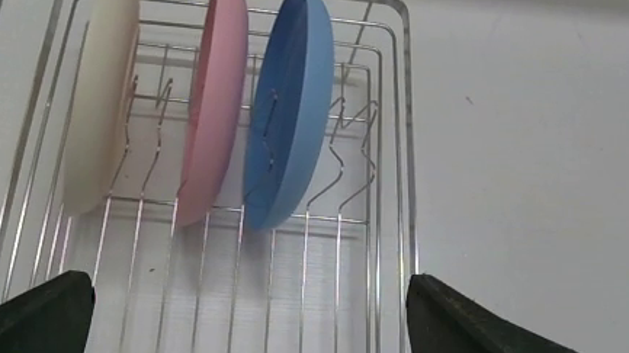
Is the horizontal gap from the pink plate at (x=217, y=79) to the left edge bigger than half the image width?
no
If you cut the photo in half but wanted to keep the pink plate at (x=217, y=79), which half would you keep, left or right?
left
